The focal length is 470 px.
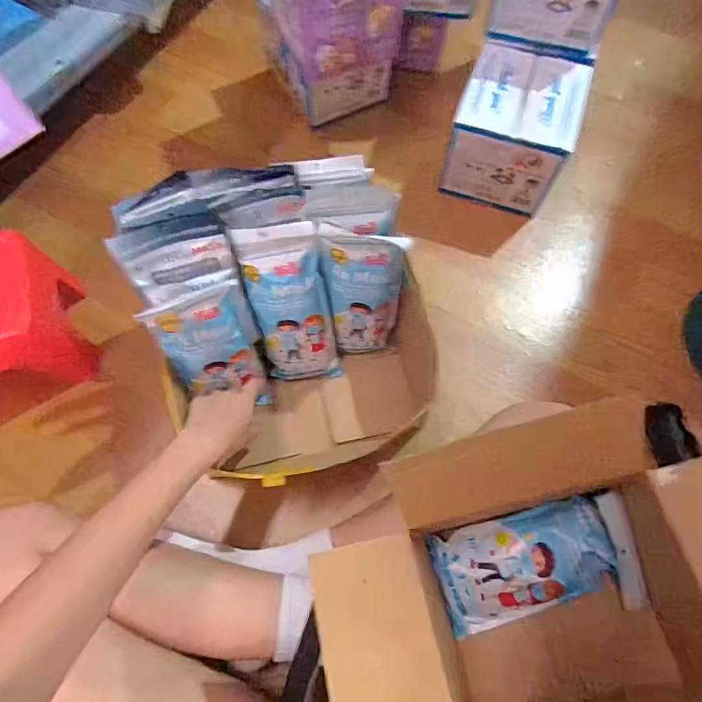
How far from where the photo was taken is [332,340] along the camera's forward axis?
2.066ft

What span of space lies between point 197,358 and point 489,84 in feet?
1.89

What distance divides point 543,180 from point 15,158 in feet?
2.66

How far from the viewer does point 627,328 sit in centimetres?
77.8

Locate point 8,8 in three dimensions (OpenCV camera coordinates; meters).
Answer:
(-0.539, -0.538, 0.746)

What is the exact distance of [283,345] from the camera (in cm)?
61.2

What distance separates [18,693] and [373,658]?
221 millimetres

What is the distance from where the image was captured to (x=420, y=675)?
0.34m

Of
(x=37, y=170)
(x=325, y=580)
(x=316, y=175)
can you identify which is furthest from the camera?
(x=37, y=170)

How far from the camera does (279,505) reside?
1.959 ft

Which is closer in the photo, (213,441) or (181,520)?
(213,441)

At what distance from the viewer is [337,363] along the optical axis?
0.66 m

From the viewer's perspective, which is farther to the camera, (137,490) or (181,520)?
(181,520)

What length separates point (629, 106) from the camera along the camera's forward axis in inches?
36.02

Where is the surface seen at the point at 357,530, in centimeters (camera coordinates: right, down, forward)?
(0.8, 20.9, 55.3)

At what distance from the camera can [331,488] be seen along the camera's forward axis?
1.955ft

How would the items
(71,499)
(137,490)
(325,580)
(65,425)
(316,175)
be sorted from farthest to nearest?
(65,425), (71,499), (316,175), (137,490), (325,580)

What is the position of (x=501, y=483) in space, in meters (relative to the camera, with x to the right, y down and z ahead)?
(0.130, 0.114, 0.409)

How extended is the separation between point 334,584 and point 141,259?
0.37m

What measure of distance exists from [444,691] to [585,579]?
0.18 metres

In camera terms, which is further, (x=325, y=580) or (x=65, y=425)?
(x=65, y=425)

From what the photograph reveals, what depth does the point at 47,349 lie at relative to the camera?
59.6 centimetres

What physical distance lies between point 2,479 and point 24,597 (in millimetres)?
408
